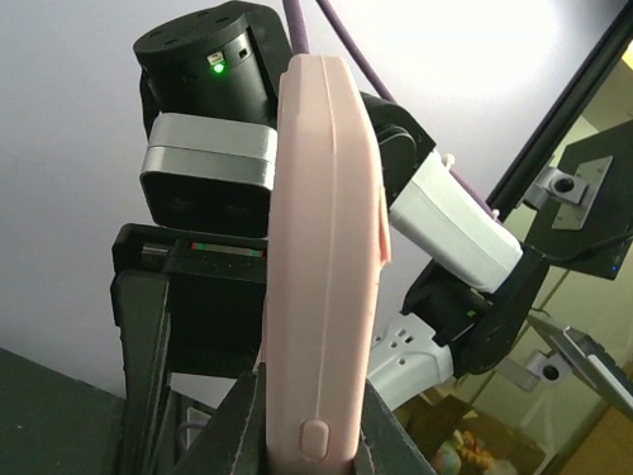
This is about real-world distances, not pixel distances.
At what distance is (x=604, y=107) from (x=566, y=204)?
2.176m

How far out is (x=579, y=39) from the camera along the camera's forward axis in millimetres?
730

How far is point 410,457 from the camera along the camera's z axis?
63 millimetres

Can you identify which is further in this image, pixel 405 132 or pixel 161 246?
pixel 405 132

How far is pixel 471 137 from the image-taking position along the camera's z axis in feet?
2.377

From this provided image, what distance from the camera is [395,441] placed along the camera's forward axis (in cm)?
6.6

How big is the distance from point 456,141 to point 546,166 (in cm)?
15.7

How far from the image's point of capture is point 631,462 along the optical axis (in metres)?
2.849

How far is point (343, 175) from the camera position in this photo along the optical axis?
0.061m

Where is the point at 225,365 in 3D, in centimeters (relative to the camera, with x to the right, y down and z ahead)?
(-4.2, 5.9, 22.9)

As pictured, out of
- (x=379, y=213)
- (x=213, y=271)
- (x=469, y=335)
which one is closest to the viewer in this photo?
(x=379, y=213)

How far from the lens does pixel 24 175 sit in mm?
582

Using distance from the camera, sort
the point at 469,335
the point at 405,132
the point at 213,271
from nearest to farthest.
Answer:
the point at 213,271
the point at 405,132
the point at 469,335

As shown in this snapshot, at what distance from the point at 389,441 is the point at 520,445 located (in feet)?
11.707

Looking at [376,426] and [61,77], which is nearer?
[376,426]

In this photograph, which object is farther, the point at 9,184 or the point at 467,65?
the point at 467,65

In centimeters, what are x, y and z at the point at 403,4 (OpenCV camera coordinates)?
(11.3, -30.6, 64.6)

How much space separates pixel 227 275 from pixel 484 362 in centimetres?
33.4

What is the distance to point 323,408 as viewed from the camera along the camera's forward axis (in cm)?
6.8

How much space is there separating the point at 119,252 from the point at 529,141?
2.290ft

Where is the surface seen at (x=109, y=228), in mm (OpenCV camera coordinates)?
(-264, -11, 624)

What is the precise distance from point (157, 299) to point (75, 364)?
56.1 cm

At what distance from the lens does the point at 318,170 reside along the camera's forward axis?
6.1cm
